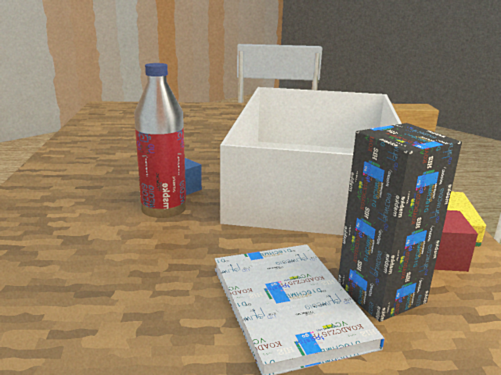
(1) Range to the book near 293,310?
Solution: 19.1 inches.
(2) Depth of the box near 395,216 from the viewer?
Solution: 17.6 inches.
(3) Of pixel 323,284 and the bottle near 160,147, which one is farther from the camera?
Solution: The bottle near 160,147.
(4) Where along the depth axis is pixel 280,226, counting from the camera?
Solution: 26.5 inches.
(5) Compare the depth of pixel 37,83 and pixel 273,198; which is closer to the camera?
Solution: Pixel 273,198.
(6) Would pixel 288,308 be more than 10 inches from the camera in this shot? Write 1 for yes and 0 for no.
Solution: 1
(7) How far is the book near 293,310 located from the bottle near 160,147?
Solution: 11.8 inches.
